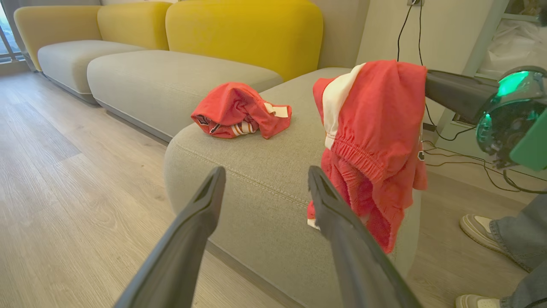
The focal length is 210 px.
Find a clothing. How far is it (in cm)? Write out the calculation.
Pixel: (239, 109)
Edges: (241, 83), (241, 134)
Size in the image = 134 − 83 = 51 px
Actual size ≈ 10.5 cm
Depth = focal length × actual size / size in the image = 210 × 10.5 / 51 = 43.2 cm
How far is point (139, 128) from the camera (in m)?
1.223
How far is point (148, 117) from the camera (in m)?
0.987
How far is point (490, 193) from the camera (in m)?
0.940
